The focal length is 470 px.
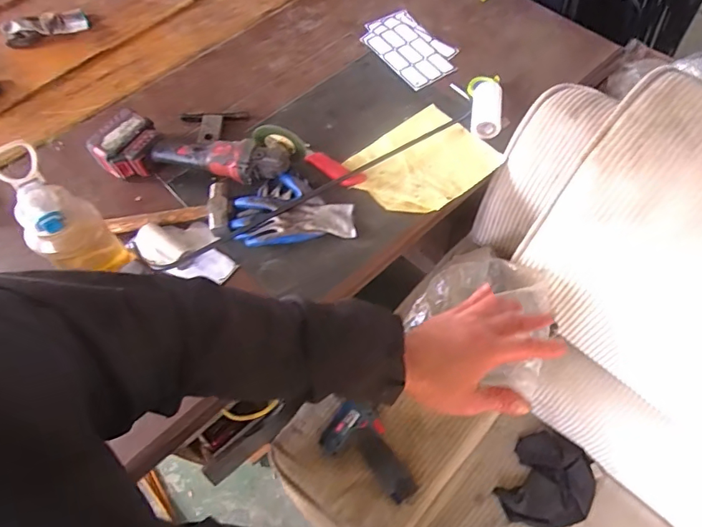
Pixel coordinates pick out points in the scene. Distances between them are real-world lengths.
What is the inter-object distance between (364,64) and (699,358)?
2.864ft

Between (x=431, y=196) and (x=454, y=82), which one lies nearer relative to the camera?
(x=431, y=196)

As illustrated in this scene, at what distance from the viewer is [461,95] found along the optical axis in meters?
1.00

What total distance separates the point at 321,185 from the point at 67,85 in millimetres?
668

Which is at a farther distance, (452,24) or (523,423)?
(452,24)

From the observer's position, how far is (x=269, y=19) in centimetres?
114.7

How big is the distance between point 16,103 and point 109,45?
0.857ft

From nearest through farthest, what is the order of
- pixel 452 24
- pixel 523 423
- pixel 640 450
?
pixel 640 450 < pixel 523 423 < pixel 452 24

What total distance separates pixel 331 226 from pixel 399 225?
122 millimetres

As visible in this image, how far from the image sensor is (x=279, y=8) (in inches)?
46.16

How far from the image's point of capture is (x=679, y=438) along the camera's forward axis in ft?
2.86

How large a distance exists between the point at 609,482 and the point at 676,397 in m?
0.24

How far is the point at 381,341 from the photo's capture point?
0.45m

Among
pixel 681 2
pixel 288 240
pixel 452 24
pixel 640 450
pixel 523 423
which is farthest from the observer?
pixel 681 2

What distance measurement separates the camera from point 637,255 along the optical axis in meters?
0.75

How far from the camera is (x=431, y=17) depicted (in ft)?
3.72

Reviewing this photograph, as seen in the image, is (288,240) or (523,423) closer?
(288,240)

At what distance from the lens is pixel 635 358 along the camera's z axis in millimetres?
852

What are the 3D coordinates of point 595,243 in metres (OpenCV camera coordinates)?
(0.404, -0.033, 0.781)

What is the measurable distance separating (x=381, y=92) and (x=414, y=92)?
0.237ft

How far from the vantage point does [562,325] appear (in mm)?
900

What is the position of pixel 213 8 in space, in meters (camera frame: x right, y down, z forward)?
(-0.346, -0.641, 1.186)

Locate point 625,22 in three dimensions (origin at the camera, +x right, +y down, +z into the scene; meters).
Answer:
(0.638, -0.561, 1.098)
